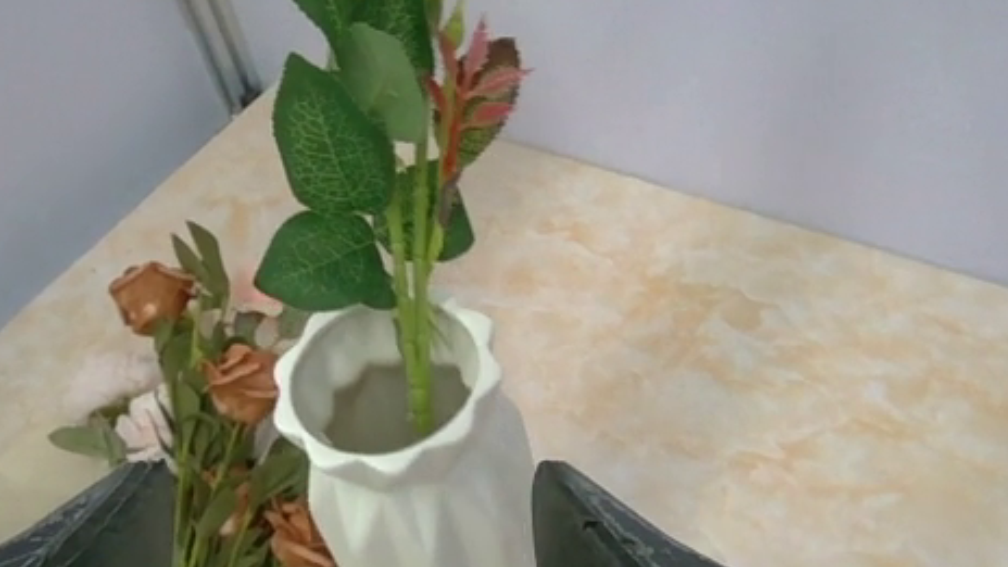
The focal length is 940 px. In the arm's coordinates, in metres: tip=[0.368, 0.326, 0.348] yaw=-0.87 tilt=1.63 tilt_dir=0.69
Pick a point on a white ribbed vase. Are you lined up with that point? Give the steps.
White ribbed vase: pixel (418, 507)
Going straight down, the gripper lands: below the picture
Error right in the picture: about -0.009 m
Error up in the picture: about 0.075 m
Picture right, in the arm's axes = (cos(yaw), sin(yaw)) = (cos(-0.87), sin(-0.87)) = (0.645, -0.764)
Picture up, in the arm's axes = (-sin(yaw), cos(yaw)) = (0.764, 0.645)
Move = error right * picture right + error up * picture up = -0.009 * (0.645, -0.764) + 0.075 * (0.764, 0.645) = (0.051, 0.055) m
New position = tip + move = (0.368, 0.326) + (0.051, 0.055) = (0.419, 0.381) m
Distance to move = sqrt(0.051^2 + 0.055^2) = 0.075 m
Lined up (within 0.02 m)? 0.075 >= 0.02, so no
